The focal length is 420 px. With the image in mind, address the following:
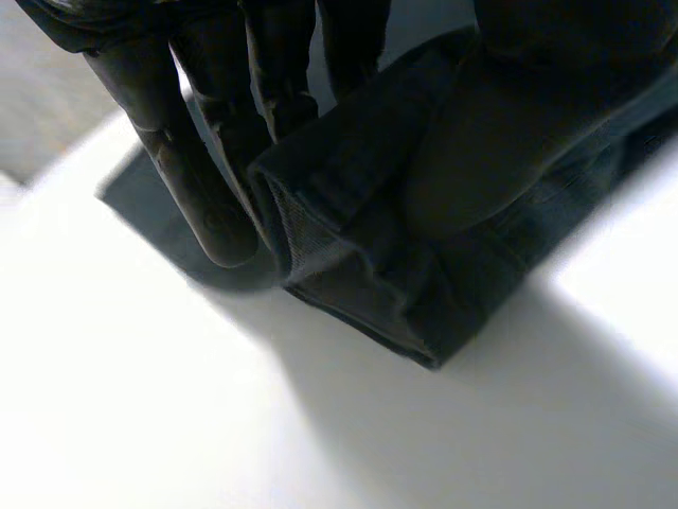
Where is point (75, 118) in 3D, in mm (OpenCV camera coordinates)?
(-414, -219, 646)

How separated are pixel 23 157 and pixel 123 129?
7.06 inches

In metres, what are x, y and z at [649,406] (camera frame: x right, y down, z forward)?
(0.164, 0.079, 0.219)

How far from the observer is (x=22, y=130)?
0.628 metres

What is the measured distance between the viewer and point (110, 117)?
2.164 ft

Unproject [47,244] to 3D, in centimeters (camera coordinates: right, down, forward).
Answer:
(-34.9, -1.6, 49.1)

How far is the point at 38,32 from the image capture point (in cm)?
57.7

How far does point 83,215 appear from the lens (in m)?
0.505

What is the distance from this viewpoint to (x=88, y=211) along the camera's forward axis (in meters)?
0.508

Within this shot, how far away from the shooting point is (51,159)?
66.1 cm

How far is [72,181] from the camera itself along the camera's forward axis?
572 millimetres

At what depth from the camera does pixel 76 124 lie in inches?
25.59

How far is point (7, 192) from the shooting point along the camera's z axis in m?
0.613
